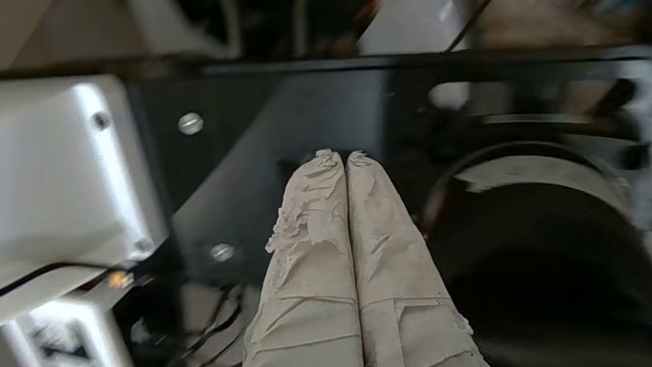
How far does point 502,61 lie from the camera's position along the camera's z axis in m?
0.222

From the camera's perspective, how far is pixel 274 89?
0.254m

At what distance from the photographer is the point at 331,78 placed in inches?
9.55

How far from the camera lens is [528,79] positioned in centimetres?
22.4

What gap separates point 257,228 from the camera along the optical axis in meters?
0.304

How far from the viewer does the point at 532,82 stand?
0.737 feet

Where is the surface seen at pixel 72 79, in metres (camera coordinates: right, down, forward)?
(-0.162, -0.067, 0.299)

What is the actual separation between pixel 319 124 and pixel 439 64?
0.224 ft

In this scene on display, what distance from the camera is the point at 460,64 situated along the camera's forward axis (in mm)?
225

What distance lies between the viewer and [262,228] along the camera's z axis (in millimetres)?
304

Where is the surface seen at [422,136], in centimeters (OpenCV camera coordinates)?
(4.9, -2.4, 24.4)

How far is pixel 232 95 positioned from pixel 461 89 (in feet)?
0.396

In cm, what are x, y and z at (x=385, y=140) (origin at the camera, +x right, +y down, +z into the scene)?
(3.1, -2.2, 25.0)

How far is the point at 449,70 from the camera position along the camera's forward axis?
0.227 meters
